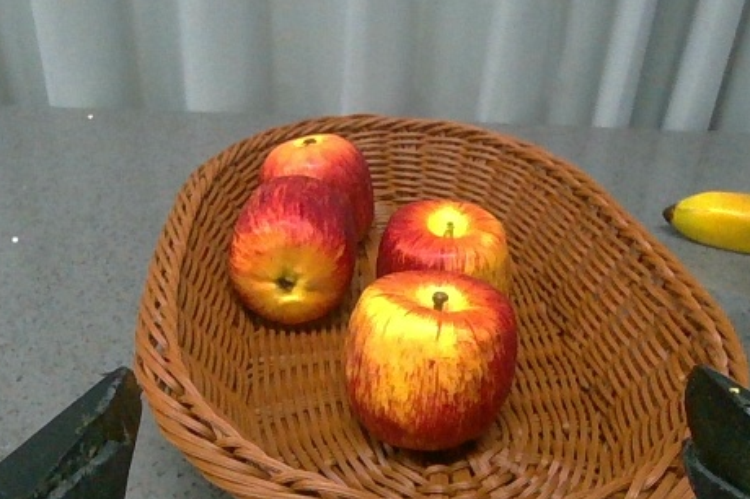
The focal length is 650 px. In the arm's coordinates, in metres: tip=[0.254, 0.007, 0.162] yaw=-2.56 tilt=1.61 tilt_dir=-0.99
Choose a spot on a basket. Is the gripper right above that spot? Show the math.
Basket: pixel (577, 472)
Where the gripper would land: below the image
Offset right in the image ≈ 0.092 m
Offset up in the image ≈ 0.107 m
Image right, in the arm's axes = (cos(yaw), sin(yaw)) = (cos(-2.56), sin(-2.56)) = (-0.836, -0.549)
Image up, in the arm's axes = (-sin(yaw), cos(yaw)) = (0.549, -0.836)
Move = offset right * image right + offset up * image up = 0.092 * (-0.836, -0.549) + 0.107 * (0.549, -0.836) = (-0.018, -0.140) m
Target = tip + move = (0.254, 0.007) + (-0.018, -0.140) = (0.236, -0.133) m
Distance to move = sqrt((-0.018)^2 + (-0.140)^2) = 0.141 m
Lined up (within 0.02 m)? 0.141 >= 0.02, so no
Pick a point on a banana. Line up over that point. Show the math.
Banana: pixel (723, 219)
Where the gripper would land: below the image
Offset right in the image ≈ 0.256 m
Offset up in the image ≈ 0.314 m
Image right, in the arm's axes = (cos(yaw), sin(yaw)) = (cos(-2.56), sin(-2.56)) = (-0.836, -0.549)
Image up, in the arm's axes = (-sin(yaw), cos(yaw)) = (0.549, -0.836)
Move = offset right * image right + offset up * image up = 0.256 * (-0.836, -0.549) + 0.314 * (0.549, -0.836) = (-0.042, -0.403) m
Target = tip + move = (0.254, 0.007) + (-0.042, -0.403) = (0.212, -0.396) m
Distance to move = sqrt((-0.042)^2 + (-0.403)^2) = 0.405 m
Lined up before moving (within 0.02 m)? 0.405 >= 0.02, so no
